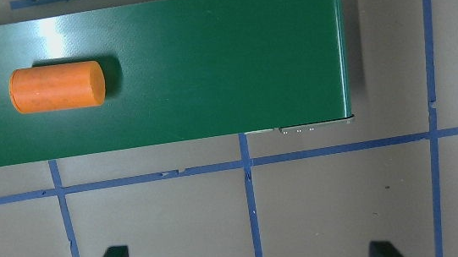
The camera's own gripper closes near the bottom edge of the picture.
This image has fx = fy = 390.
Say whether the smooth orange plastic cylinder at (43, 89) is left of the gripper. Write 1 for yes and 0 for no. 1
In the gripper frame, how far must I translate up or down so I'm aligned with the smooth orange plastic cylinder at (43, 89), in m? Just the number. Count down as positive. -0.054
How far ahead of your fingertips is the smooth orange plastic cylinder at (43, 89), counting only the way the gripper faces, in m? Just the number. 0.229
